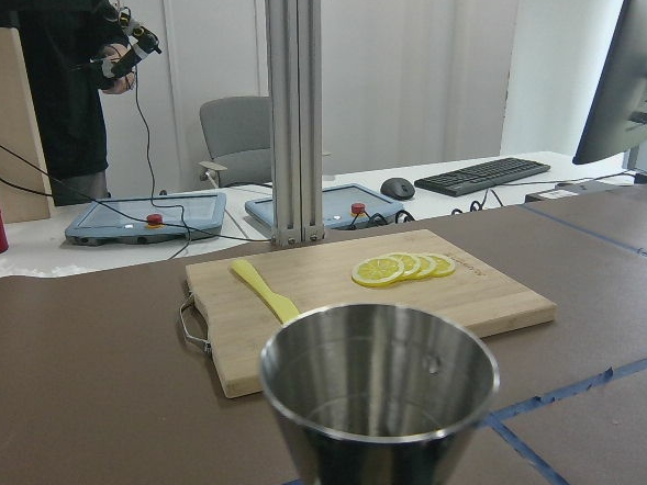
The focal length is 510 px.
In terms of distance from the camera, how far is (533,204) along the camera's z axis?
0.86m

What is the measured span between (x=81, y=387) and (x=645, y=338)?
50.4cm

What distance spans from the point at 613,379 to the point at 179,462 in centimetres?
34.6

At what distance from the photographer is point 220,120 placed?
7.509 feet

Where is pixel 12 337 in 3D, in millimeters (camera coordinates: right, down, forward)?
(-295, 90, 485)

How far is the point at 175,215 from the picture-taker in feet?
3.43

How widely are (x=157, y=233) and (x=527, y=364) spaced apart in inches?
28.87

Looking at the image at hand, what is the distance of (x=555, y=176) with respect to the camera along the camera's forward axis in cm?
145.0

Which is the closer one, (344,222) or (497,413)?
(497,413)

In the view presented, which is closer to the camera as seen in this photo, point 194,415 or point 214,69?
point 194,415

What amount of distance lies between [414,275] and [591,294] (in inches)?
7.78

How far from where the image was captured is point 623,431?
1.193 ft

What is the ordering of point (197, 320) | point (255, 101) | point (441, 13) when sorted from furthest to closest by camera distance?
point (441, 13)
point (255, 101)
point (197, 320)

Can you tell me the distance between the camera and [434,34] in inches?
103.24

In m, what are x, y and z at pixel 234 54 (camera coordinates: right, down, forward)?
(-0.423, -0.897, 2.432)

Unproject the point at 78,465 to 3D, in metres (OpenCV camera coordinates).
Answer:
(-0.162, 0.148, 0.338)

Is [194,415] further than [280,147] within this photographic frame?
No

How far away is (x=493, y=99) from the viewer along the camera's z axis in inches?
94.13

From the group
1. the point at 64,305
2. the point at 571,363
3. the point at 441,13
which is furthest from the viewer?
the point at 441,13

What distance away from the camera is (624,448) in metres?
0.35

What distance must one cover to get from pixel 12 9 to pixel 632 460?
1.19 m

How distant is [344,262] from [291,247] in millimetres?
98

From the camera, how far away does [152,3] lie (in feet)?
7.26
